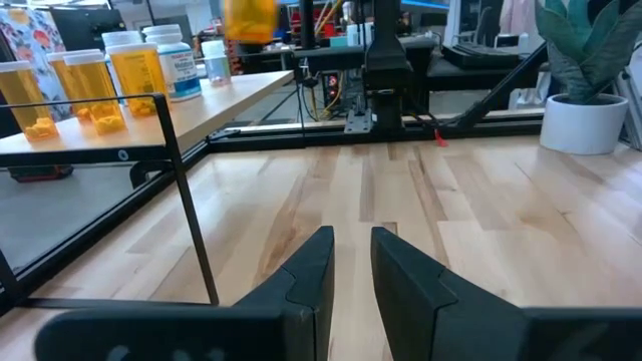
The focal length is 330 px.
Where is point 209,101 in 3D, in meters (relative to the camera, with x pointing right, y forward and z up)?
(-0.131, 0.370, 0.093)

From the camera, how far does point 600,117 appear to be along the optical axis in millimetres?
459

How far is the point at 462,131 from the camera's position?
58.8 centimetres

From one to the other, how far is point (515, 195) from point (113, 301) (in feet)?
1.487

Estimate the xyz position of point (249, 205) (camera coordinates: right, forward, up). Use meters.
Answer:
(-0.102, 0.445, -0.030)

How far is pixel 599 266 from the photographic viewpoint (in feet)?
0.915

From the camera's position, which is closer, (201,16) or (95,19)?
(95,19)

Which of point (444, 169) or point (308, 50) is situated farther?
point (308, 50)

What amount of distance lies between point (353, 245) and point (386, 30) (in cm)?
39.5

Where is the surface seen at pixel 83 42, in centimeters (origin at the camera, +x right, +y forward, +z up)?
(-249.1, 333.1, 146.2)

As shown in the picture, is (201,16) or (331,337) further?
(201,16)

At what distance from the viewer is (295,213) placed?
16.27 inches

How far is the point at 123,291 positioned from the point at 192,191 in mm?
216

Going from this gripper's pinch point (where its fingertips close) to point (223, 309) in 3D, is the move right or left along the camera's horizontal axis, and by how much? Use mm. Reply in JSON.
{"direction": "left", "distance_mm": 21}

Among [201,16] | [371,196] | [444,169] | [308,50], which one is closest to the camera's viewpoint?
[371,196]

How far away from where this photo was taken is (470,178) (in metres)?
0.446

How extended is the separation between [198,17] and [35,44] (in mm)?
1807

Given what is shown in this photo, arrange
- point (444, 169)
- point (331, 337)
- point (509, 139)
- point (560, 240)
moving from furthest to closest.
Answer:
point (509, 139)
point (444, 169)
point (560, 240)
point (331, 337)

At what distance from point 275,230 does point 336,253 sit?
88 millimetres

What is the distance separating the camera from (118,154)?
0.227 meters

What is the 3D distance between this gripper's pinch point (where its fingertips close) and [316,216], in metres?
0.295

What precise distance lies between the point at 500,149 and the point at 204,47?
49.7 centimetres

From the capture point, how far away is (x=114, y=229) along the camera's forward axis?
41.9 cm

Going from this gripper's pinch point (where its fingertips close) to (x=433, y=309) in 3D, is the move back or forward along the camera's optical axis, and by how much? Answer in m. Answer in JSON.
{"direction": "back", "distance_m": 0.051}

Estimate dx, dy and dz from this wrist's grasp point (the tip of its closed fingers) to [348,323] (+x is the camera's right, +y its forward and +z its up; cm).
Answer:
(0.9, 14.4, -9.0)

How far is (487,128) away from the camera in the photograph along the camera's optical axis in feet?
1.910

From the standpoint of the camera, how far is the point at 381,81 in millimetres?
566
